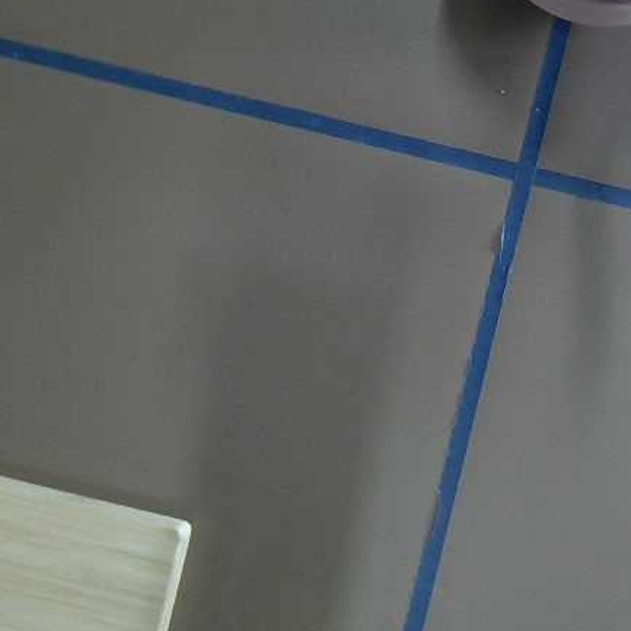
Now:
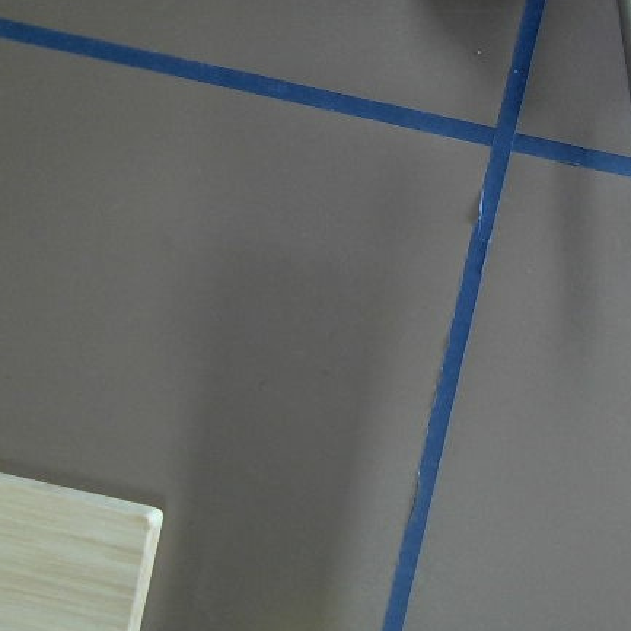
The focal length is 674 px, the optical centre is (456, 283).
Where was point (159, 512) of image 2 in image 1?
[188, 525]
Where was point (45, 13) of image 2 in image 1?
[91, 45]
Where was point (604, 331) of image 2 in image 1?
[617, 358]
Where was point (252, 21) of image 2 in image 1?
[288, 57]
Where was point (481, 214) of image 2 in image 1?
[502, 245]
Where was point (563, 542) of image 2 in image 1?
[576, 561]
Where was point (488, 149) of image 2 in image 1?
[510, 183]
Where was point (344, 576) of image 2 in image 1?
[365, 590]
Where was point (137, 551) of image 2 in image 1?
[167, 563]
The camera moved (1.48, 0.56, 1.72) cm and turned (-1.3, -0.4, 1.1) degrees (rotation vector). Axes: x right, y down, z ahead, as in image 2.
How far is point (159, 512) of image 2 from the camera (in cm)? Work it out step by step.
Same point in image 1: (188, 525)
Lens distortion: small
Corrected for the turn = (188, 525) rotated by (1.3, 0.4, -1.1) degrees = (200, 512)
Disparity in x = 200 − 159 = 41 px
Pixels from centre = 200 − 456 = -256 px
Depth = (focal length × move right − pixels from centre × move ahead) ÷ disparity = (674 × 1.48 − (-256) × 1.72) ÷ 41 = (997.52 − (-440.32)) ÷ 41 = 1437.84 ÷ 41 = 35.1 cm
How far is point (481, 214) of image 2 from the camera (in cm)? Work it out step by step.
Same point in image 1: (502, 245)
Lens distortion: small
Corrected for the turn = (502, 245) rotated by (1.3, 0.4, -1.1) degrees = (506, 229)
Disparity in x = 506 − 481 = 25 px
Pixels from centre = 506 − 456 = 50 px
Depth = (focal length × move right − pixels from centre × move ahead) ÷ disparity = (674 × 1.48 − 50 × 1.72) ÷ 25 = (997.52 − 86) ÷ 25 = 911.52 ÷ 25 = 36.5 cm
